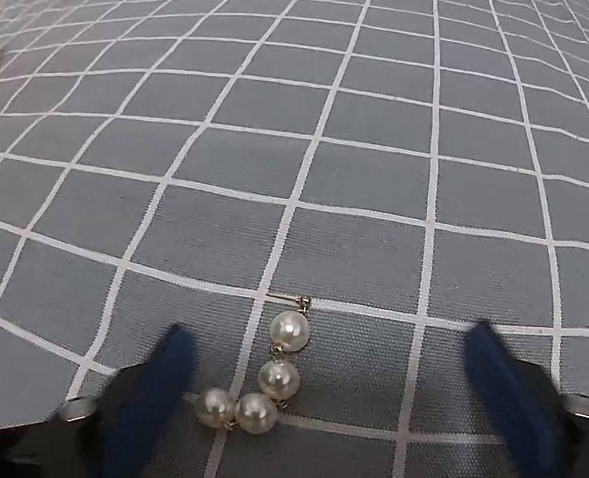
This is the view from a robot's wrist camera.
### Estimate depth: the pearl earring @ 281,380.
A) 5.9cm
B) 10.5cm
B

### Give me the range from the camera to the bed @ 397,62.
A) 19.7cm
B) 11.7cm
A

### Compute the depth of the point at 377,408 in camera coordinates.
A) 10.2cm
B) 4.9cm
A

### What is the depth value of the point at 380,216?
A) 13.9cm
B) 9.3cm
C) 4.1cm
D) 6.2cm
A

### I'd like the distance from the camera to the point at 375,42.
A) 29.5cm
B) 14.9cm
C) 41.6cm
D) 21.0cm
D

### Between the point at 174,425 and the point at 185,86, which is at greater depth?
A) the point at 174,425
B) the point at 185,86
B

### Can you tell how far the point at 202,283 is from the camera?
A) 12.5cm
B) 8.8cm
A

